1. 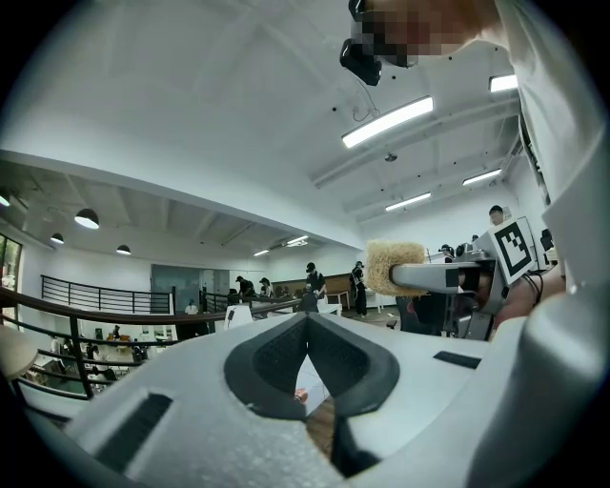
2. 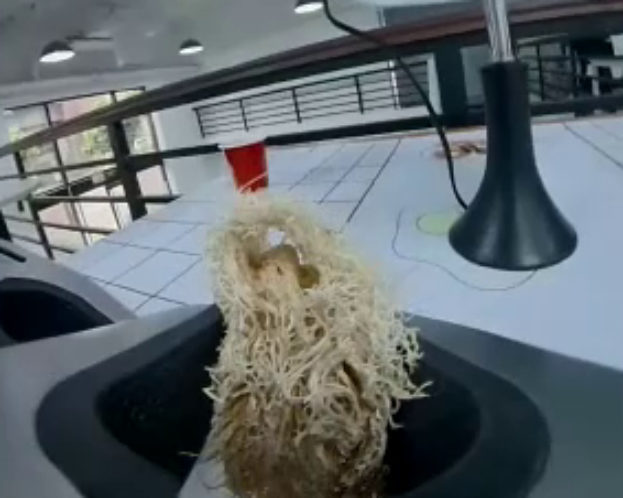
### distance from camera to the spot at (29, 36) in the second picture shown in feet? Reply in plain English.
From the lens, the spot at (29, 36) in the second picture shown is about 12 feet away.

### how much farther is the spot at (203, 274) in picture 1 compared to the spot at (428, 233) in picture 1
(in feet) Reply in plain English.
Relative to the spot at (428, 233) in picture 1, the spot at (203, 274) in picture 1 is further back by 6 feet.

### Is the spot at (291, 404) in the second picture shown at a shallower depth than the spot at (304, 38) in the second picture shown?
Yes.

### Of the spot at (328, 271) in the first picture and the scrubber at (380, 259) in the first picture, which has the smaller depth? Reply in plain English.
For the spot at (328, 271) in the first picture versus the scrubber at (380, 259) in the first picture, closer to the camera is the scrubber at (380, 259) in the first picture.

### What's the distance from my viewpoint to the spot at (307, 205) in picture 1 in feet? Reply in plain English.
The spot at (307, 205) in picture 1 appears at a camera distance of 9 feet.

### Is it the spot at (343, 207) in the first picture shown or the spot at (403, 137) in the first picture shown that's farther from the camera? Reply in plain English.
Of the spot at (343, 207) in the first picture shown and the spot at (403, 137) in the first picture shown, the more remote from the camera is the spot at (343, 207) in the first picture shown.

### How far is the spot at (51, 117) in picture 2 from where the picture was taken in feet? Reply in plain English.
From where the picture was taken, the spot at (51, 117) in picture 2 is about 17 feet away.

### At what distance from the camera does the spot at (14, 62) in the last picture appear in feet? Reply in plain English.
The spot at (14, 62) in the last picture appears at a camera distance of 12 feet.

